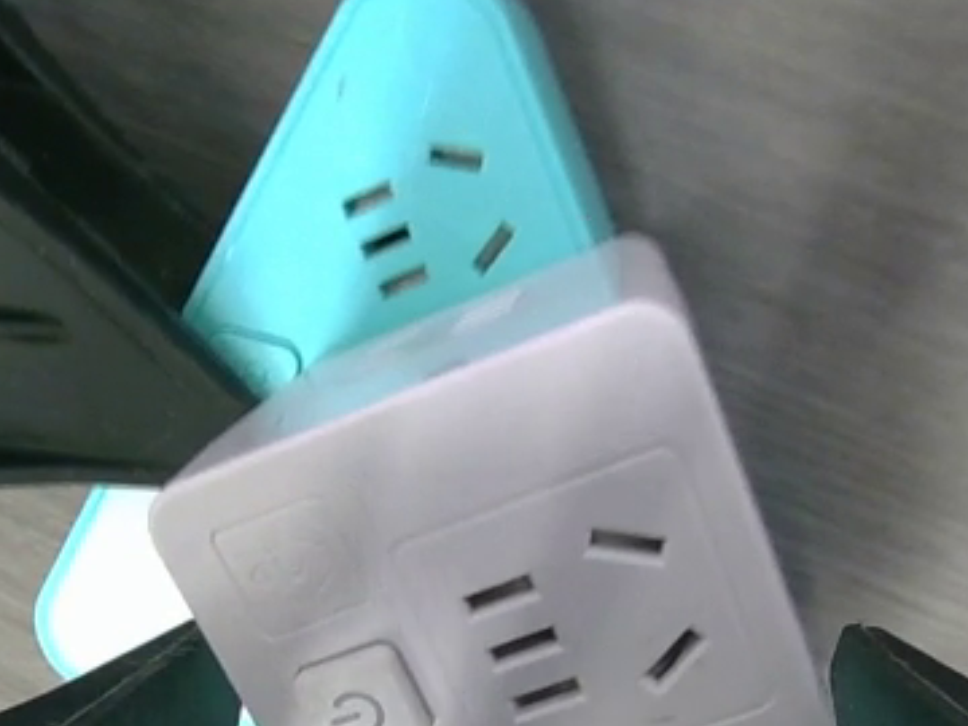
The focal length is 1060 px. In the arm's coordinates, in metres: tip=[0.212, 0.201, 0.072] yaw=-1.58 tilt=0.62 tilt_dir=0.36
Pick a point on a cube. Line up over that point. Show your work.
Cube: at (493, 657)
Spot straight below the gripper: (532, 647)
Error right in the picture ≈ 0.003 m
Error up in the picture ≈ 0.011 m
Picture right, in the arm's axes = (cos(yaw), sin(yaw)) = (cos(-1.58), sin(-1.58)) = (-0.009, -1.000)
Picture up, in the arm's axes = (-sin(yaw), cos(yaw)) = (1.000, -0.009)
Move = error right × picture right + error up × picture up = 0.003 × (-0.009, -1.000) + 0.011 × (1.000, -0.009) = (0.011, -0.003) m
Goal = tip + move = (0.212, 0.201) + (0.011, -0.003) = (0.223, 0.198) m
Distance to move = √(0.011² + (-0.003)²) = 0.011 m
Already lined up (within 0.02 m)? 0.011 < 0.02, so yes
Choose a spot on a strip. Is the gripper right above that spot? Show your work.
Strip: at (375, 173)
Spot straight below the gripper: (532, 647)
Error right in the picture ≈ -0.028 m
Error up in the picture ≈ 0.064 m
Picture right, in the arm's axes = (cos(yaw), sin(yaw)) = (cos(-1.58), sin(-1.58)) = (-0.009, -1.000)
Picture up, in the arm's axes = (-sin(yaw), cos(yaw)) = (1.000, -0.009)
Move = error right × picture right + error up × picture up = -0.028 × (-0.009, -1.000) + 0.064 × (1.000, -0.009) = (0.064, 0.027) m
Goal = tip + move = (0.212, 0.201) + (0.064, 0.027) = (0.276, 0.228) m
Distance to move = √(0.064² + 0.027²) = 0.069 m
Lined up (within 0.02 m)? 0.069 ≥ 0.02, so no
